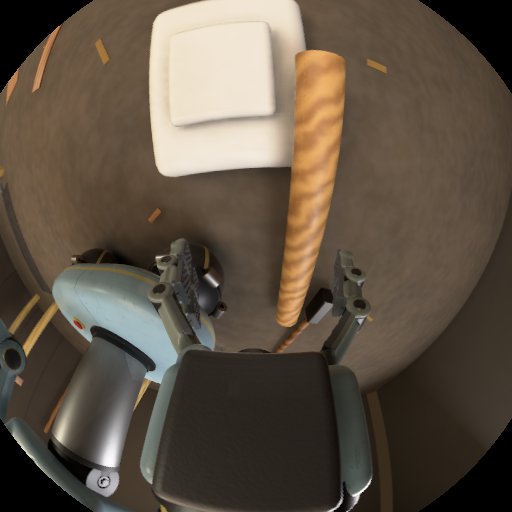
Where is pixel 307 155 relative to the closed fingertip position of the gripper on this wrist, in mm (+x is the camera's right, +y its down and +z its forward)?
(63, -138, 68)

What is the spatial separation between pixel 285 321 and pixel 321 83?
537mm

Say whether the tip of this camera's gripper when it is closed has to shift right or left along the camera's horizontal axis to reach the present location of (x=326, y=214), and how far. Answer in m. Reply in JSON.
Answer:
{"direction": "right", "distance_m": 0.109}

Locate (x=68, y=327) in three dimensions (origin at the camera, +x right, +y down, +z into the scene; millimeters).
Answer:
(-1871, 714, 1023)

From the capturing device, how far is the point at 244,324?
0.631 m

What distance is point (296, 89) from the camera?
0.167m

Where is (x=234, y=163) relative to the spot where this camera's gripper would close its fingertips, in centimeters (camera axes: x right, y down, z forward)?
(-4.3, -16.3, 14.0)

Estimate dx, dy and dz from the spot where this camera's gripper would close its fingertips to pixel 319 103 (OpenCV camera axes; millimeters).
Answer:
(72, -191, 14)

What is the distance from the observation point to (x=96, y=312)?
246mm

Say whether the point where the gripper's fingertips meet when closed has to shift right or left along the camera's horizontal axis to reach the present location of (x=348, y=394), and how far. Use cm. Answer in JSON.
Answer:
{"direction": "right", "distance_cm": 2.1}

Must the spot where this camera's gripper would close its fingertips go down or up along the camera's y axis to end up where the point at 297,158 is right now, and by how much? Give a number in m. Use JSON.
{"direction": "up", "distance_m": 0.141}

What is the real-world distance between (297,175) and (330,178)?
4.9 centimetres

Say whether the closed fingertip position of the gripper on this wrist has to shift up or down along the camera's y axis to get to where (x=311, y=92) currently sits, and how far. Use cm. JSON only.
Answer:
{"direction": "up", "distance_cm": 20.4}

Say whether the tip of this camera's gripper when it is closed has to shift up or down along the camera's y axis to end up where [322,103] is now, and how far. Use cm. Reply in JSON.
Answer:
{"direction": "up", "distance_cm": 19.0}

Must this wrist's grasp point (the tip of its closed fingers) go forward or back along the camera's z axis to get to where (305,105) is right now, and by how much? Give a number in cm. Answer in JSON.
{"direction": "forward", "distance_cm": 2.4}

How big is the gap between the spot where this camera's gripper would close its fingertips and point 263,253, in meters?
0.319

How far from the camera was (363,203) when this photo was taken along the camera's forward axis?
0.375 metres

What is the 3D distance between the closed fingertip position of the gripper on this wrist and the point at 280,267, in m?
0.346

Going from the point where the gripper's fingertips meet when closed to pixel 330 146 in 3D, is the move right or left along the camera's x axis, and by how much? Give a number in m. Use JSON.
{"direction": "right", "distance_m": 0.092}
